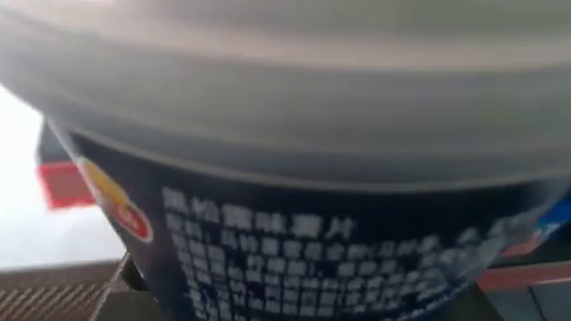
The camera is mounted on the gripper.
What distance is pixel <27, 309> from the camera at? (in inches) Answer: 13.4 inches
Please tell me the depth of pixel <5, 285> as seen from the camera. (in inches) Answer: 12.6 inches
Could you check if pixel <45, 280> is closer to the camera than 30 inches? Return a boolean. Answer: true
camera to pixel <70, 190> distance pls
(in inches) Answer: 13.9 inches
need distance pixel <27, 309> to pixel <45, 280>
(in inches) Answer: 1.7 inches
